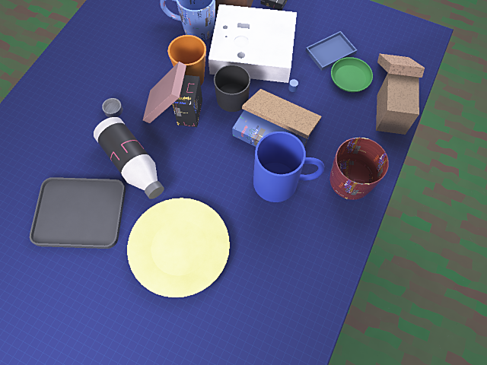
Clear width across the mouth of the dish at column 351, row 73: 8 centimeters
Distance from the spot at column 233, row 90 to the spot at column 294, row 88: 11 centimeters
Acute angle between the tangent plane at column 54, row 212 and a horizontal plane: 0 degrees
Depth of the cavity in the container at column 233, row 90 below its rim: 5 centimeters
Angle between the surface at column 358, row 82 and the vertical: 90 degrees
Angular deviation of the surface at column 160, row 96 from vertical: 35 degrees
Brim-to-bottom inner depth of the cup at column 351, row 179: 7 centimeters
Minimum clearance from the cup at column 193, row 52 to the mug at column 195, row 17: 5 centimeters
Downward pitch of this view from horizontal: 66 degrees
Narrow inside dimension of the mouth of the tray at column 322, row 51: 5 centimeters
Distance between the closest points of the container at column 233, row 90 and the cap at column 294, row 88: 8 centimeters
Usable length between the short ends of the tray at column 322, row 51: 8 centimeters
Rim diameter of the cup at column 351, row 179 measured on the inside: 8 centimeters
